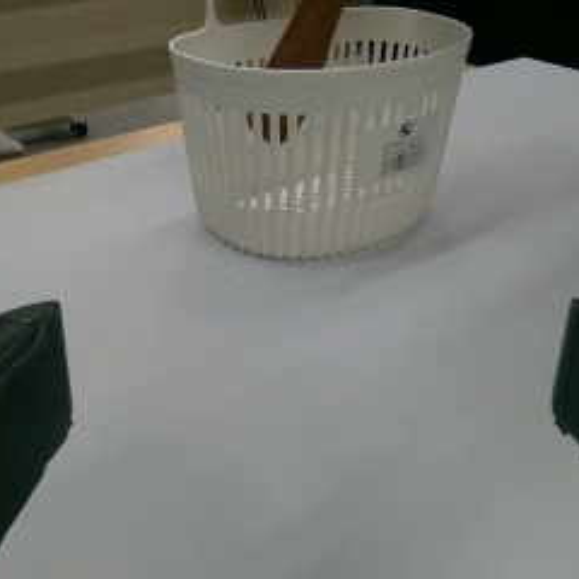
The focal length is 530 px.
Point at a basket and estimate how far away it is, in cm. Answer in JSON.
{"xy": [314, 143], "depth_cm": 24.0}
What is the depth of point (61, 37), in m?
1.278
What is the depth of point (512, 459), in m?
0.184
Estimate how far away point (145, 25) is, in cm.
136.7
